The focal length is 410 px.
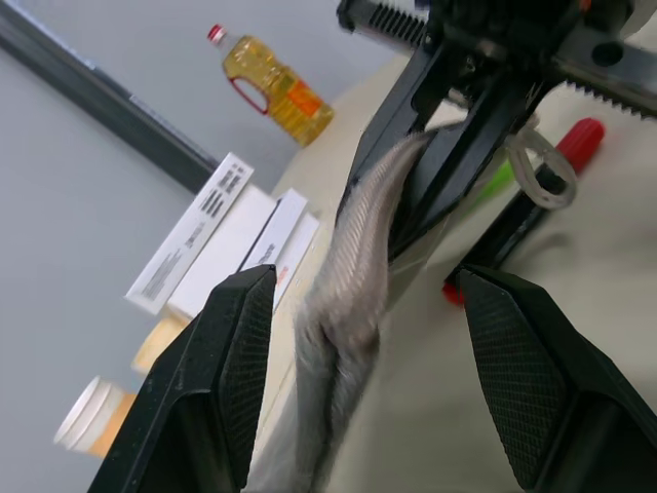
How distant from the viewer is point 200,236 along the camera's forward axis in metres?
0.411

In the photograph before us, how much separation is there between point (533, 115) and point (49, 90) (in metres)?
0.994

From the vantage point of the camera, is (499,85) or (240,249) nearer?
(499,85)

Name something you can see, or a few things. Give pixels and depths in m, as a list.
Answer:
- slim black red marker (502, 234): 0.215 m

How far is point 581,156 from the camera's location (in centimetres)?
20.9

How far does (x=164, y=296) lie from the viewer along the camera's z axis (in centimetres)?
38.3

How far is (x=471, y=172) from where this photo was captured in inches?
4.27

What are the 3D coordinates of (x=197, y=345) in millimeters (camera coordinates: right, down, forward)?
(-21, 16, 66)

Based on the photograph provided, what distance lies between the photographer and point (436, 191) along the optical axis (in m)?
0.109

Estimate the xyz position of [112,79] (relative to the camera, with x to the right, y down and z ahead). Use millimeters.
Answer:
(-457, -360, 849)

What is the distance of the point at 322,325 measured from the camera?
77 millimetres

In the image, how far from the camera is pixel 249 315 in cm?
7.6

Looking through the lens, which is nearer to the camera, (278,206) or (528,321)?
(528,321)

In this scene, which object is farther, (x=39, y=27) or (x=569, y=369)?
(x=39, y=27)

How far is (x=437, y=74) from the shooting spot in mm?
127

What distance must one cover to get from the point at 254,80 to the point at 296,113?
0.097 meters

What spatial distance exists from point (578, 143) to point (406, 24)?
13.0 cm

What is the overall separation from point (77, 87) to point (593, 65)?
0.962 m
